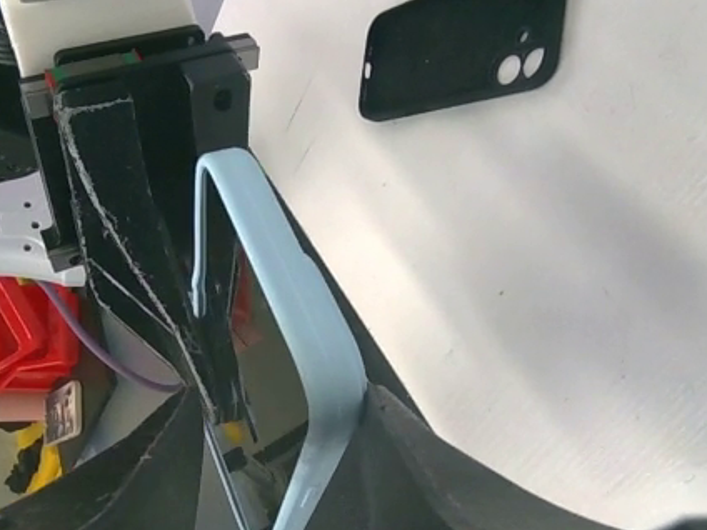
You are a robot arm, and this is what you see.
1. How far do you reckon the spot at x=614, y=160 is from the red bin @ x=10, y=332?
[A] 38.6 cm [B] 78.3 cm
B
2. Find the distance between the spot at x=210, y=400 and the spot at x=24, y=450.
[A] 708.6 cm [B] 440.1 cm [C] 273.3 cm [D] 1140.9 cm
C
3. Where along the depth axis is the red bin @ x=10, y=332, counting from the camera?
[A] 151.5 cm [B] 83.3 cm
B
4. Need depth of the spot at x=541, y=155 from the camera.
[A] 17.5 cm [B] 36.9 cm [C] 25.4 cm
B
